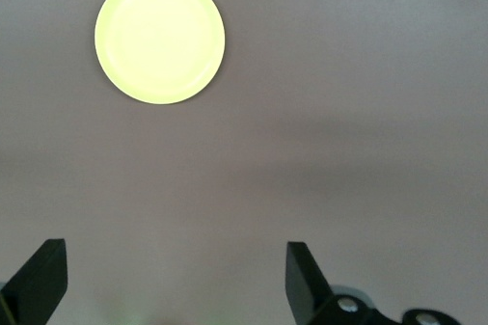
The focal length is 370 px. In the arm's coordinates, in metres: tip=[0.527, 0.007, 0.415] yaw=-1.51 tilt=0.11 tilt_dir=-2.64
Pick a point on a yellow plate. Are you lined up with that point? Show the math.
Yellow plate: pixel (158, 26)
Spot straight below the gripper: (182, 98)
Error right in the image ≈ -0.032 m
Error up in the image ≈ 0.106 m
Image right, in the arm's axes = (cos(yaw), sin(yaw)) = (cos(-1.51), sin(-1.51)) = (0.061, -0.998)
Image up, in the arm's axes = (-sin(yaw), cos(yaw)) = (0.998, 0.061)
Move = error right · image right + error up · image up = -0.032 · (0.061, -0.998) + 0.106 · (0.998, 0.061) = (0.104, 0.038) m
Target = tip + move = (0.527, 0.007) + (0.104, 0.038) = (0.631, 0.045) m
Length of the move = √(0.104² + 0.038²) = 0.111 m
Lined up (within 0.02 m)? 0.111 ≥ 0.02, so no
